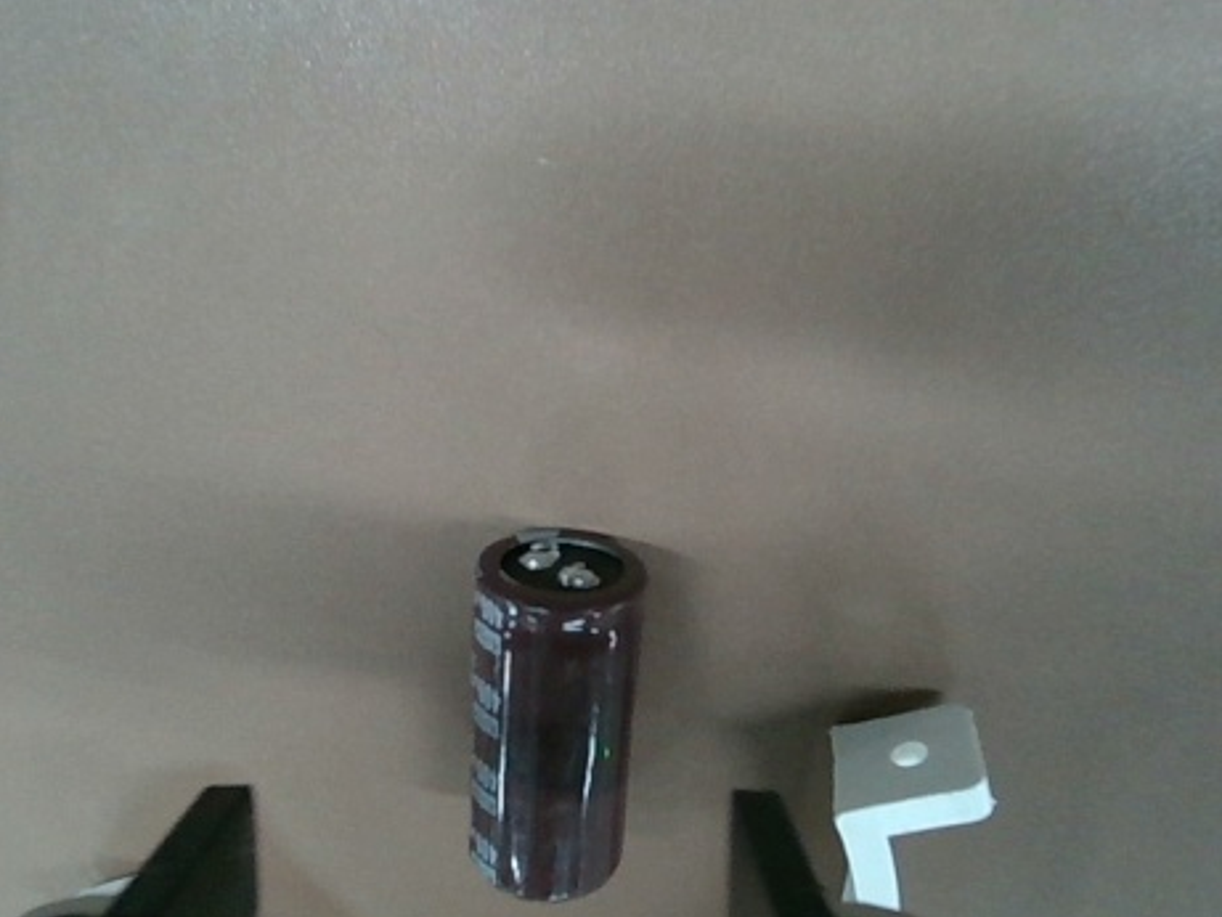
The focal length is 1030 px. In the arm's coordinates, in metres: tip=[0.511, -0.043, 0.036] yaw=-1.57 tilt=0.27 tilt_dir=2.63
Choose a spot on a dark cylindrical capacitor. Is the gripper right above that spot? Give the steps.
Dark cylindrical capacitor: pixel (555, 663)
Spot straight below the gripper: (508, 797)
Offset right in the image ≈ 0.009 m
Offset up in the image ≈ 0.028 m
Image right, in the arm's axes = (cos(yaw), sin(yaw)) = (cos(-1.57), sin(-1.57)) = (0.001, -1.000)
Image up, in the arm's axes = (-sin(yaw), cos(yaw)) = (1.000, 0.001)
Move = offset right × image right + offset up × image up = 0.009 × (0.001, -1.000) + 0.028 × (1.000, 0.001) = (0.028, -0.009) m
Goal = tip + move = (0.511, -0.043) + (0.028, -0.009) = (0.539, -0.052) m
Distance to move = √(0.028² + (-0.009)²) = 0.029 m
Lined up (within 0.02 m)? 0.029 ≥ 0.02, so no
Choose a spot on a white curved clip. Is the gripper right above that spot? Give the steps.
White curved clip: pixel (907, 769)
Spot straight below the gripper: (508, 797)
Offset right in the image ≈ 0.068 m
Offset up in the image ≈ 0.006 m
Image right, in the arm's axes = (cos(yaw), sin(yaw)) = (cos(-1.57), sin(-1.57)) = (0.001, -1.000)
Image up, in the arm's axes = (-sin(yaw), cos(yaw)) = (1.000, 0.001)
Move = offset right × image right + offset up × image up = 0.068 × (0.001, -1.000) + 0.006 × (1.000, 0.001) = (0.006, -0.068) m
Goal = tip + move = (0.511, -0.043) + (0.006, -0.068) = (0.517, -0.111) m
Distance to move = √(0.006² + (-0.068)²) = 0.068 m
Lined up (within 0.02 m)? 0.068 ≥ 0.02, so no
